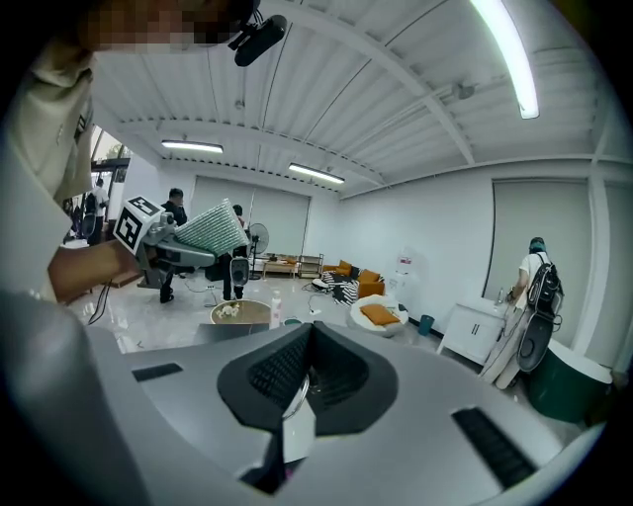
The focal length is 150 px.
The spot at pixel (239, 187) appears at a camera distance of 372 centimeters.
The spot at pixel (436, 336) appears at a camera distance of 186 centimeters.
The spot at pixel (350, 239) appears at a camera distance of 418 centimeters.
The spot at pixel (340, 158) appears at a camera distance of 260 centimeters.
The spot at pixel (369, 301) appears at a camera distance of 242 centimeters.
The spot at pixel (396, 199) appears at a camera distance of 295 centimeters.
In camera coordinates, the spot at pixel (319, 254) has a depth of 480 centimeters.
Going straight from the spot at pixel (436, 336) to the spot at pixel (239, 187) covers 553 centimeters.
